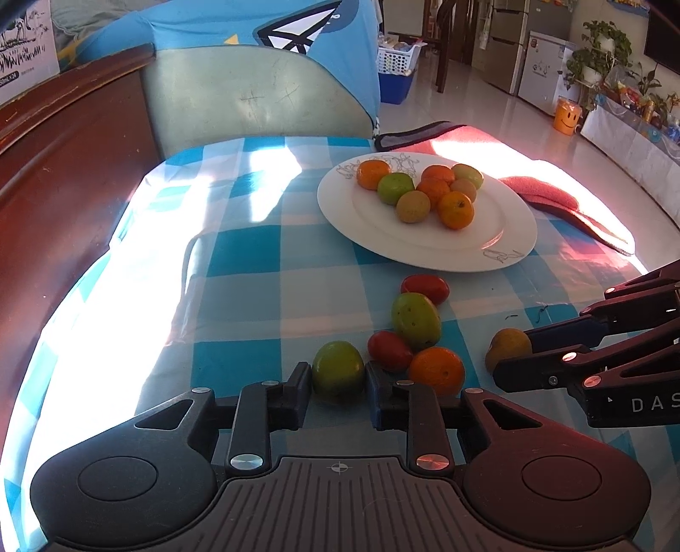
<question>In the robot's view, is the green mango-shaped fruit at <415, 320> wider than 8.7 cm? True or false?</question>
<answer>false</answer>
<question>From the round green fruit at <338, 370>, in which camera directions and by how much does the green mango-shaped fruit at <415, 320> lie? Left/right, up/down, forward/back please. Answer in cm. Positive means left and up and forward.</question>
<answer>-4.3, +2.0, +3.2</answer>
